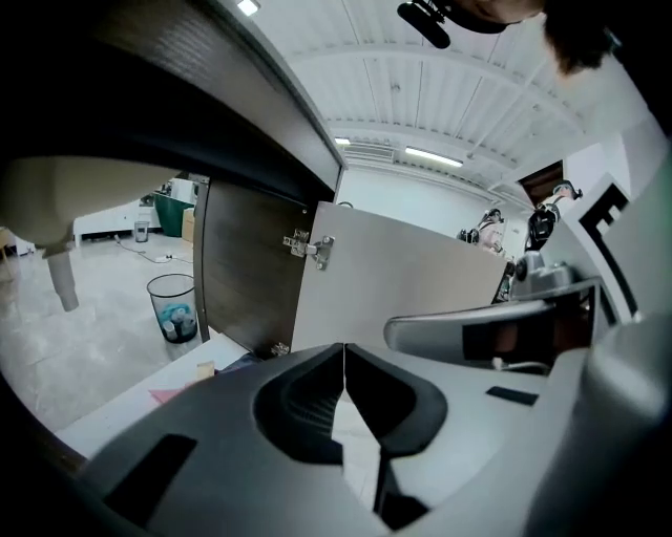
The camera's distance to pixel (269,306) is greater than its distance to pixel (394,281) by 10.4cm.
Between pixel (256,209) and pixel (431,170), the lens is nearest to pixel (256,209).
Ranking pixel (210,351) and pixel (351,120) by depth, the farther comes out as pixel (351,120).
The range from the camera to pixel (415,341) is 9.4cm.
Pixel (210,351) and pixel (269,306) sit about 26.7cm from each other.
